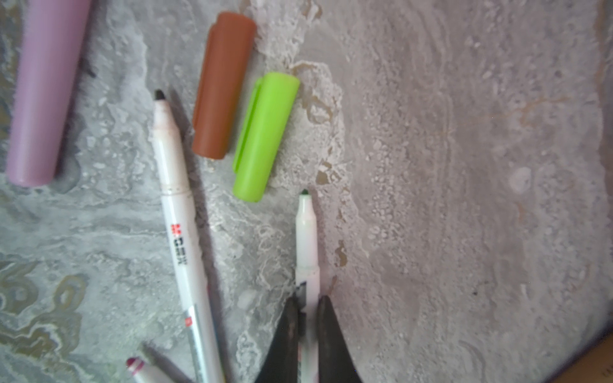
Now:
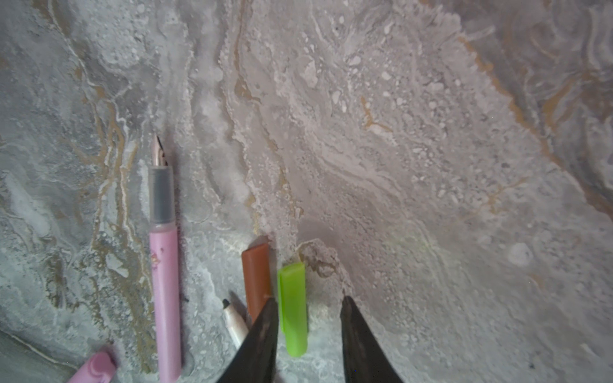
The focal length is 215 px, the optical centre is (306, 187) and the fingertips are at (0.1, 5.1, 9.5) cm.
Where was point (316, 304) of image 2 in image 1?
[290, 154]
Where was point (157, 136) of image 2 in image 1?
out of view
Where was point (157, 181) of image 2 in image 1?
out of view
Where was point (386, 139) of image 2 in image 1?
out of view
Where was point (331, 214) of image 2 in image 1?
[356, 39]
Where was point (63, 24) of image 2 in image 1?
out of view
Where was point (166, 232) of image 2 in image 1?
out of view
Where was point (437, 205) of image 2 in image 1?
[476, 88]
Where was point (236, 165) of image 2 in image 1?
out of view
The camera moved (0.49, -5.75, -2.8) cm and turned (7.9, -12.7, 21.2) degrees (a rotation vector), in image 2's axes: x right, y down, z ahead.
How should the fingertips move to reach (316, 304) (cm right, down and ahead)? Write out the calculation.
Match in image 1: (290, 154)
Lens distortion: small, but non-square pixels can throw off triangulation
Estimated depth: about 11.2 cm
Right of the camera: about 0.5 cm
Down from the camera: about 5.7 cm
Offset = (right, down, depth) - fingertips = (0.5, 5.7, 11.2) - (0.1, 5.1, 9.5) = (0.4, 0.6, 1.7) cm
Is that point where the fingertips would close? maybe
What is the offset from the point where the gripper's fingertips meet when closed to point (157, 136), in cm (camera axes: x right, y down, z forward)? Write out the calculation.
Match in image 1: out of view, so can't triangulate
Estimated depth: about 10.5 cm
Right of the camera: about -7.3 cm
Down from the camera: about -2.3 cm
Offset = (right, down, depth) - fingertips = (-7.3, -2.3, 10.5) - (0.1, 5.1, 9.5) = (-7.4, -7.4, 1.0) cm
Is that point where the fingertips would close? no
